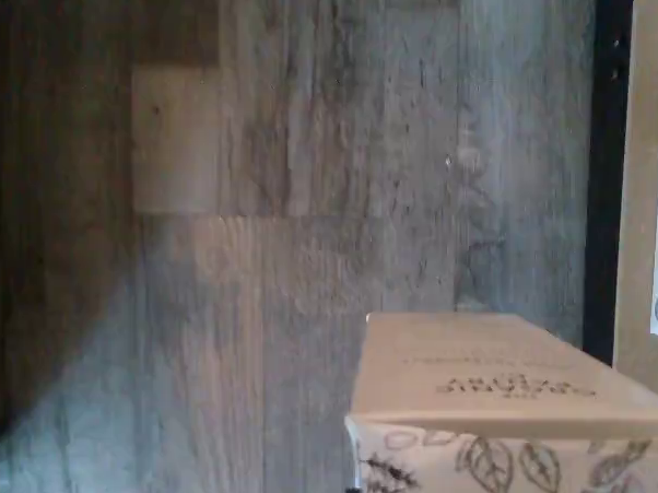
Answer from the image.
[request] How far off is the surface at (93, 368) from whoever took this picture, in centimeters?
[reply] 50 centimeters.
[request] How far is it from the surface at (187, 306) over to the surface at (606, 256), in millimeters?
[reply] It's about 300 millimeters.
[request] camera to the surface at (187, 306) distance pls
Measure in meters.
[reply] Somewhere near 0.50 meters.
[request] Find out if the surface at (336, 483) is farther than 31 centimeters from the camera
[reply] yes
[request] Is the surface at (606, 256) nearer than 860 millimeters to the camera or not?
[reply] yes
